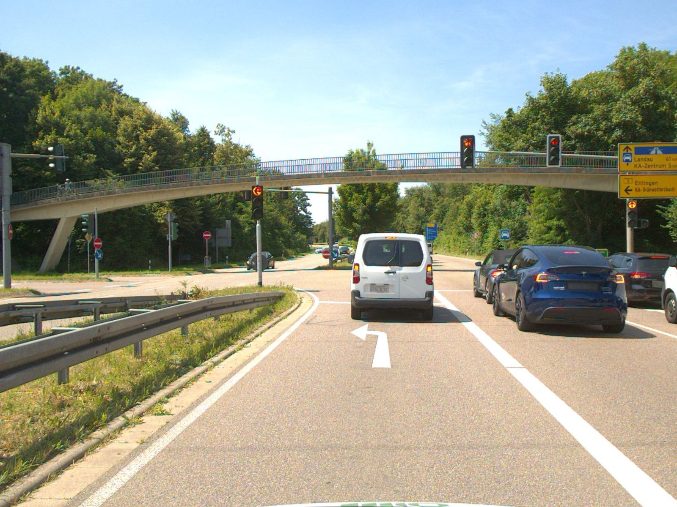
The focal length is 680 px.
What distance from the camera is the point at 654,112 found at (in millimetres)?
44311

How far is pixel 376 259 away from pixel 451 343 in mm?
5164

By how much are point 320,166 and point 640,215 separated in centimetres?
2871

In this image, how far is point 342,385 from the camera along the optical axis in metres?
7.64

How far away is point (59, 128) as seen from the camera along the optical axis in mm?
62027

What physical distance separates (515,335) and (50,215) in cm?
5135

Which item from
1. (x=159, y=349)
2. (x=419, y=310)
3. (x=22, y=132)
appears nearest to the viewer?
(x=159, y=349)

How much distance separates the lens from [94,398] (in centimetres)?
646

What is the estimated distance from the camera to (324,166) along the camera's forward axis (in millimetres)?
46465

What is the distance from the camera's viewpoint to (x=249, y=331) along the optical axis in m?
11.6

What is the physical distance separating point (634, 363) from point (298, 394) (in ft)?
16.1

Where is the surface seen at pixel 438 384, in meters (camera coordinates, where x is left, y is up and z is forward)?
(-1.13, -1.41, 7.67)

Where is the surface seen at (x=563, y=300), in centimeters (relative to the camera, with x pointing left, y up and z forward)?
(-398, -79, 1198)

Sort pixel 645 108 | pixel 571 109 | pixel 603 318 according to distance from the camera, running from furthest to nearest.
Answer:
pixel 571 109 > pixel 645 108 > pixel 603 318

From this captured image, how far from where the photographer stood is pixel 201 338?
34.5 feet

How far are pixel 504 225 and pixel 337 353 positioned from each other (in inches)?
2252

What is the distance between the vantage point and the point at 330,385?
7623 mm

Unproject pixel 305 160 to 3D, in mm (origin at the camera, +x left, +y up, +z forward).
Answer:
(2254, 6110, 47016)

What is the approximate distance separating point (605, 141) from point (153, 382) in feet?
141

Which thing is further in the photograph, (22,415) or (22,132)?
(22,132)

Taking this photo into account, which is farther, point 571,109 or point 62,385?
point 571,109

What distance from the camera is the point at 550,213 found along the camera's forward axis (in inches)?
2110
